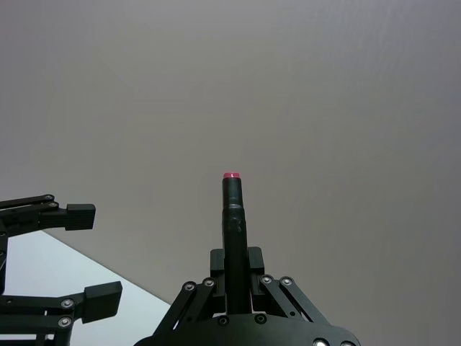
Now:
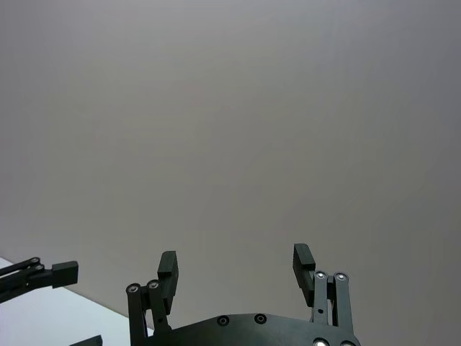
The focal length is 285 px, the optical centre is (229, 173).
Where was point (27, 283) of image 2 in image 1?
[39, 221]
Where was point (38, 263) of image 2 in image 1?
[52, 201]
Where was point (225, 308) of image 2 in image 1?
hidden
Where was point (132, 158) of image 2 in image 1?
[152, 117]
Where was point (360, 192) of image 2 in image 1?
[402, 172]
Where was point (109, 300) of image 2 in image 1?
[114, 264]
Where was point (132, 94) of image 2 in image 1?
[159, 48]
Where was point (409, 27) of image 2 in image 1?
out of view
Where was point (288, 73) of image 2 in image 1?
[336, 34]
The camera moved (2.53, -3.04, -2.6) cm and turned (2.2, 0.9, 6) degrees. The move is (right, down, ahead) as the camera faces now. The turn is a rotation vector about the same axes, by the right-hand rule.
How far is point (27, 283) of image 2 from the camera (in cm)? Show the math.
In image 1: (39, 221)
Lens distortion: small
Without the rotation = (39, 221) rotated by (-2.2, -0.9, -6) degrees = (38, 253)
Parallax in y = 253 − 283 = -30 px
Pixels from centre = 253 − 173 = 80 px
Depth = (focal length × move down − pixels from centre × move ahead) ÷ parallax = (285 × (-3.04) − 80 × (-2.6)) ÷ (-30) = (-866.4 − (-208)) ÷ (-30) = -658.4 ÷ (-30) = 21.9 cm
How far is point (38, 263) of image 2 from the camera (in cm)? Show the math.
In image 1: (52, 201)
Lens distortion: small
Without the rotation = (52, 201) rotated by (-2.2, -0.9, -6) degrees = (49, 231)
Parallax in y = 231 − 263 = -32 px
Pixels from centre = 231 − 173 = 58 px
Depth = (focal length × move down − pixels from centre × move ahead) ÷ parallax = (285 × (-3.04) − 58 × (-2.6)) ÷ (-32) = (-866.4 − (-150.8)) ÷ (-32) = -715.6 ÷ (-32) = 22.4 cm
